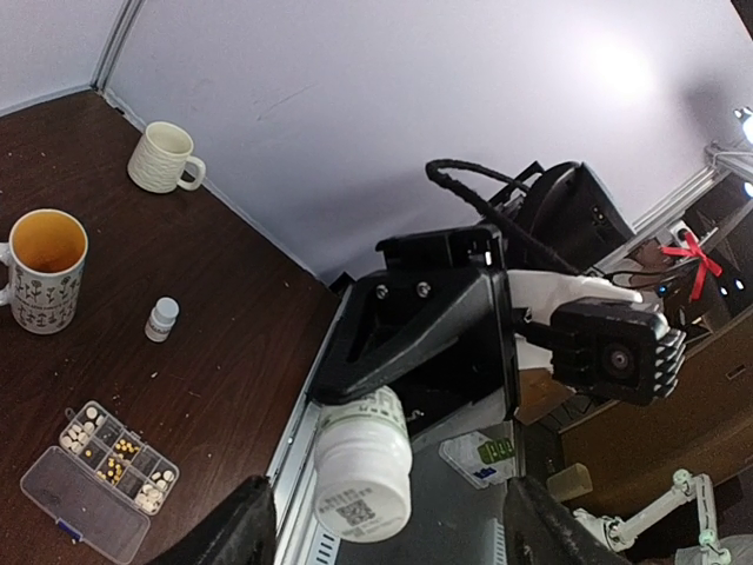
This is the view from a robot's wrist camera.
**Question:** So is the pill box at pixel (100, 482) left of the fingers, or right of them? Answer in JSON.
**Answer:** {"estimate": "left"}

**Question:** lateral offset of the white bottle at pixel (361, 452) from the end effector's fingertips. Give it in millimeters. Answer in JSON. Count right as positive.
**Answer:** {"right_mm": -8}

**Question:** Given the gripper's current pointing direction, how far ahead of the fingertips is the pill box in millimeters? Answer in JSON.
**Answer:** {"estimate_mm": 125}

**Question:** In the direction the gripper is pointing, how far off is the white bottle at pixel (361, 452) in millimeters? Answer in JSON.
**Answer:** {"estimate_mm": 10}

